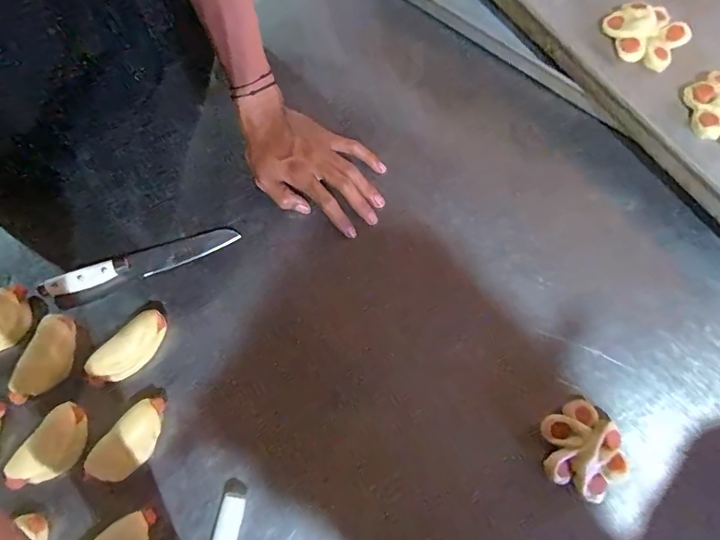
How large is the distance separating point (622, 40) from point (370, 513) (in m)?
0.581

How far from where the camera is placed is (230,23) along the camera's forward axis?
416 millimetres

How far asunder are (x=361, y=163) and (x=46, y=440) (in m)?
0.422

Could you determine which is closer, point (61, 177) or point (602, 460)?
point (602, 460)

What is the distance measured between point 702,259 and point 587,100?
217 mm

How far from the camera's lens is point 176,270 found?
1.557 ft

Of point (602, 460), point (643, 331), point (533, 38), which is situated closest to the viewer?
point (602, 460)

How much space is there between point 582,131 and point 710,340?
26.6 cm

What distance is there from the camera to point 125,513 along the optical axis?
0.399 meters

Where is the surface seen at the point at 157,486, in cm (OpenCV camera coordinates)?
(-19.8, 21.1, 42.1)

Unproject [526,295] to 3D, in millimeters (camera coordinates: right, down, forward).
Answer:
(178, 27, 460)

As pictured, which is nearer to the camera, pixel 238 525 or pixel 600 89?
pixel 238 525

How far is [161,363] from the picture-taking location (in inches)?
18.08

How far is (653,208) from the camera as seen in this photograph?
487 mm

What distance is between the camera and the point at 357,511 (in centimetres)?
42.6

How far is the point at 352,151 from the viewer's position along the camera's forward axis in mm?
494

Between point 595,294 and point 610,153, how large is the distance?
6.86 inches

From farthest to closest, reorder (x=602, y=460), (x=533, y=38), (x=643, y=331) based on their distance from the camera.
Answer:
(x=533, y=38)
(x=643, y=331)
(x=602, y=460)

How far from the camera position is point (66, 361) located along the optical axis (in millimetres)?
455

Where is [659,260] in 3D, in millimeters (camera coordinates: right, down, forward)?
(326, -10, 468)

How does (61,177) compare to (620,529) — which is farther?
(61,177)

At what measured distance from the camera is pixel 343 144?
0.494 m

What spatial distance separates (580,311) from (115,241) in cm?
51.0
